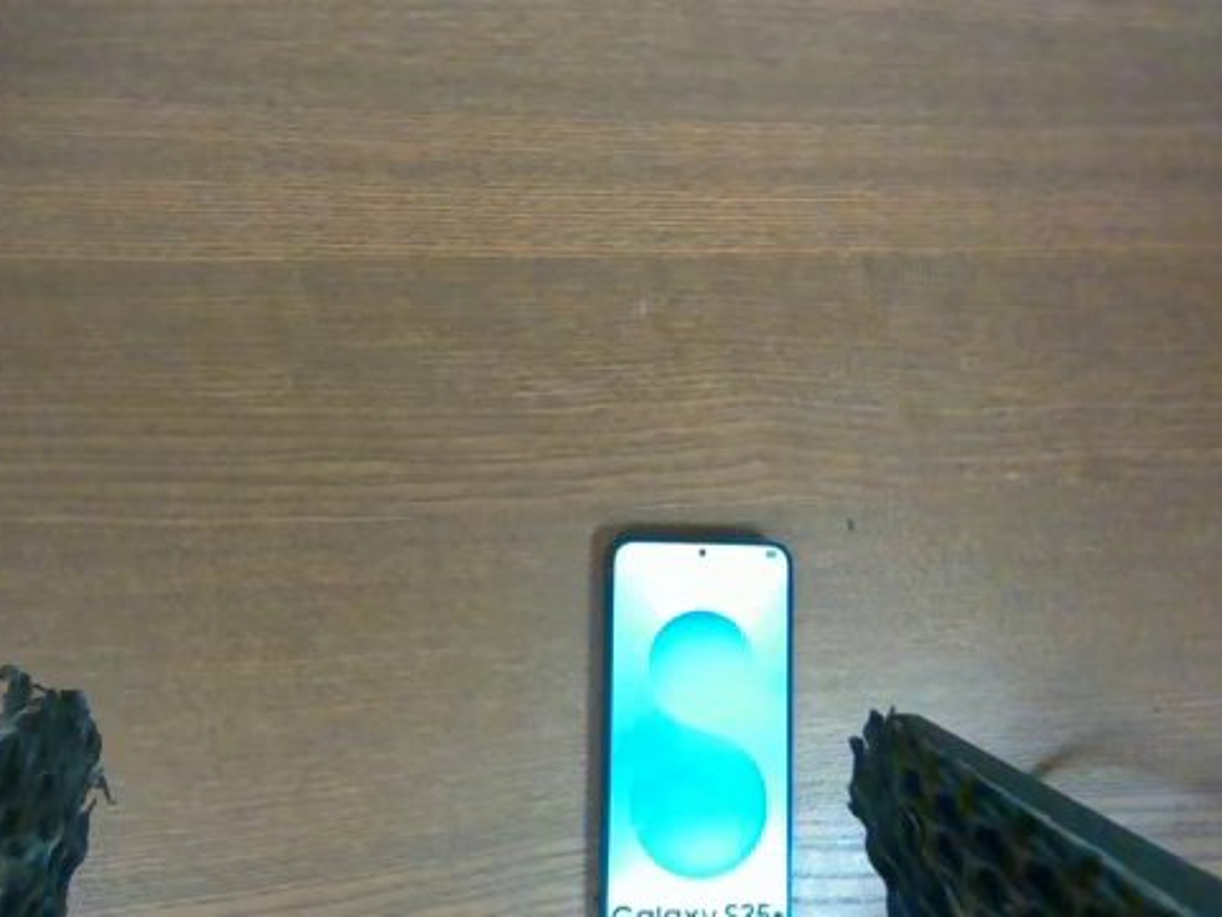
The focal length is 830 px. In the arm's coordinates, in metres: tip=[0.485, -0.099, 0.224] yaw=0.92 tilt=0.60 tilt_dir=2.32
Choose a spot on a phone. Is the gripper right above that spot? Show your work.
Phone: pixel (698, 589)
Spot straight below the gripper: (419, 625)
Error right in the picture ≈ 0.111 m
Error up in the picture ≈ 0.014 m
Picture right, in the arm's axes = (cos(yaw), sin(yaw)) = (cos(0.92), sin(0.92)) = (0.606, 0.796)
Picture up, in the arm's axes = (-sin(yaw), cos(yaw)) = (-0.796, 0.606)
Move = error right × picture right + error up × picture up = 0.111 × (0.606, 0.796) + 0.014 × (-0.796, 0.606) = (0.056, 0.097) m
New position = tip + move = (0.485, -0.099) + (0.056, 0.097) = (0.541, -0.002) m
Distance to move = √(0.056² + 0.097²) = 0.112 m
Lined up (within 0.02 m)? 0.112 ≥ 0.02, so no
